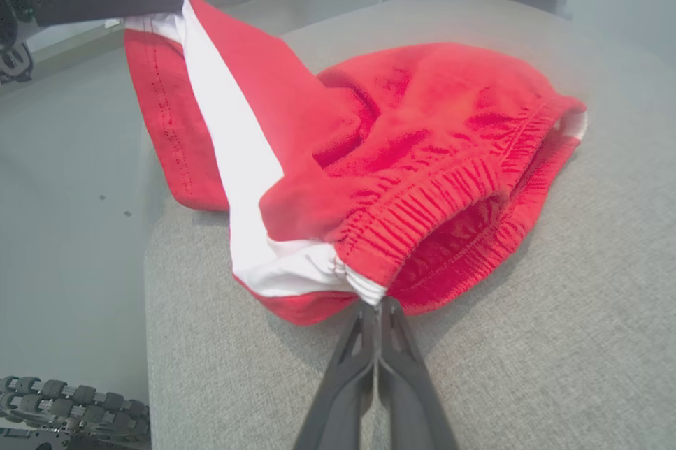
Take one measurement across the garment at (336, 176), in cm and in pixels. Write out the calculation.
Actual size ≈ 23.8 cm
Opposite edges: (155, 145), (539, 211)
Size in pixels = √((539 − 155)² + (211 − 145)²) = 390 px
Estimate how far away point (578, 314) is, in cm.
15.2
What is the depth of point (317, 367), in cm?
16.4
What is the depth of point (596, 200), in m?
0.189
